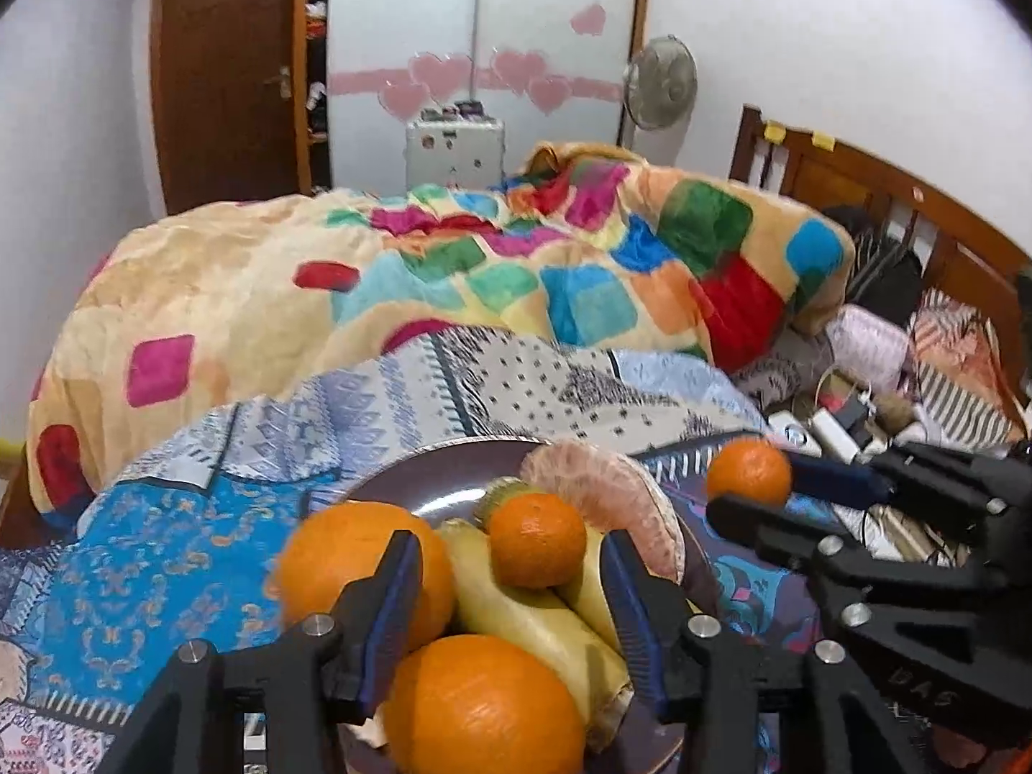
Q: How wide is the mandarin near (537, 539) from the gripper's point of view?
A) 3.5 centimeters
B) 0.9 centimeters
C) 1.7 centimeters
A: A) 3.5 centimeters
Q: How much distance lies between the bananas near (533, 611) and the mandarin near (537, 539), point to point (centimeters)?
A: 2.9 centimeters
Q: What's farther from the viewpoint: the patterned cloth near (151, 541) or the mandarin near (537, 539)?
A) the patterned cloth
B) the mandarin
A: A) the patterned cloth
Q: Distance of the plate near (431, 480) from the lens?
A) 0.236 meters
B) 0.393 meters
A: A) 0.236 meters
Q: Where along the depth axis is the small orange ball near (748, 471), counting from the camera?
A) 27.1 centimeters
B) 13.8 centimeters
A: B) 13.8 centimeters
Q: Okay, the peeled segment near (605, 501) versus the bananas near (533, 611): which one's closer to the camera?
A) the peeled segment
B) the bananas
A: B) the bananas
